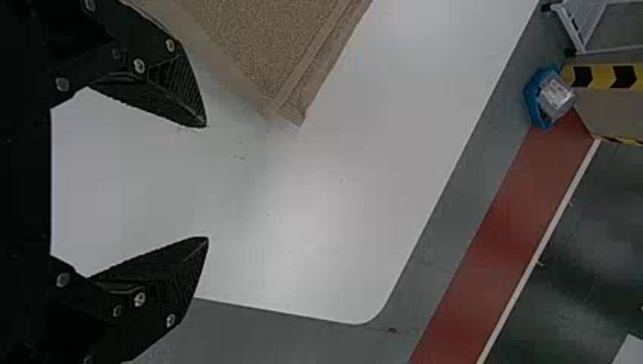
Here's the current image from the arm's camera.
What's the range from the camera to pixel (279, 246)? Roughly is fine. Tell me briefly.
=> Approximately 33 cm.
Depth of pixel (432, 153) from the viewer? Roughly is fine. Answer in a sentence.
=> The camera is 41 cm from pixel (432, 153).
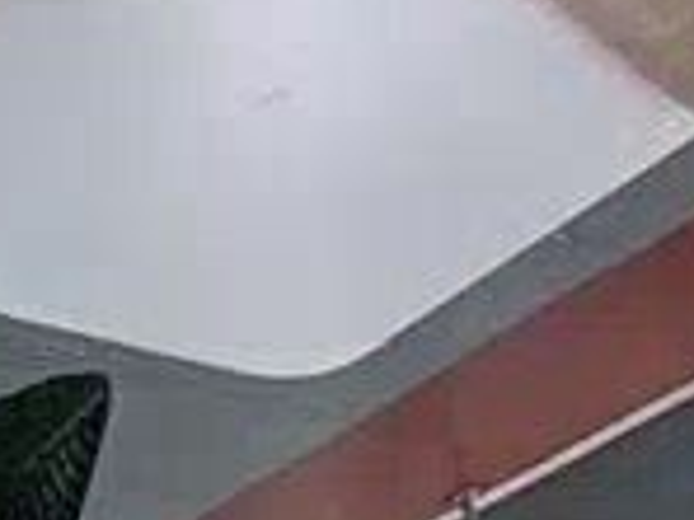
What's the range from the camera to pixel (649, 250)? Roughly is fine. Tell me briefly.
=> Approximately 217 cm.
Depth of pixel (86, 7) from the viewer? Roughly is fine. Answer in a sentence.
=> The camera is 30 cm from pixel (86, 7).
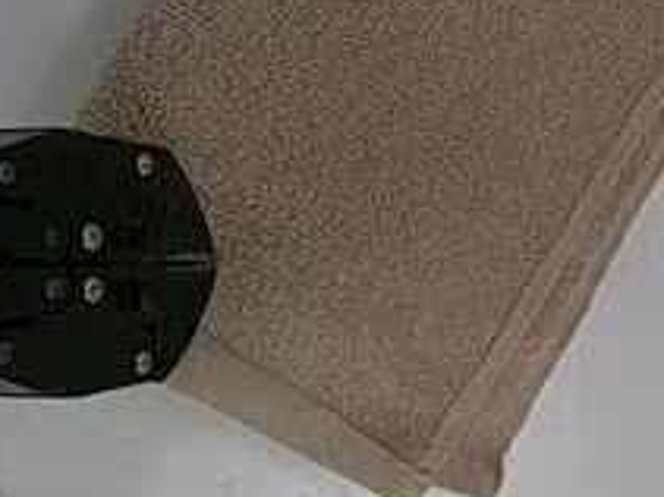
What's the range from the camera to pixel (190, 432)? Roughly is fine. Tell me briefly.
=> Approximately 22 cm.
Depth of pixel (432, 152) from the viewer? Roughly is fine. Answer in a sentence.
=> The camera is 21 cm from pixel (432, 152).
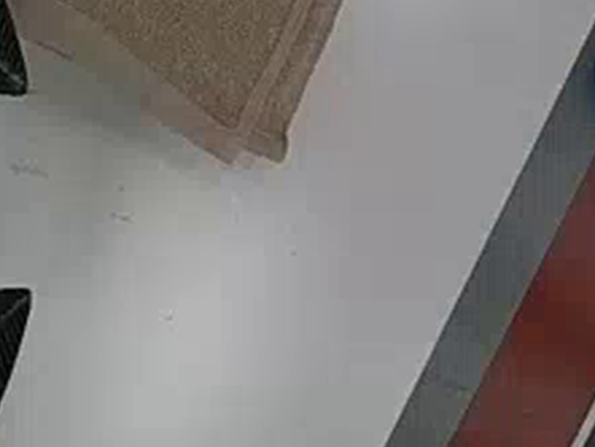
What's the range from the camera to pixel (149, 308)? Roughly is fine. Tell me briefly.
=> Approximately 30 cm.
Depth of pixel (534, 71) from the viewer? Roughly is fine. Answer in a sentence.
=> The camera is 42 cm from pixel (534, 71).
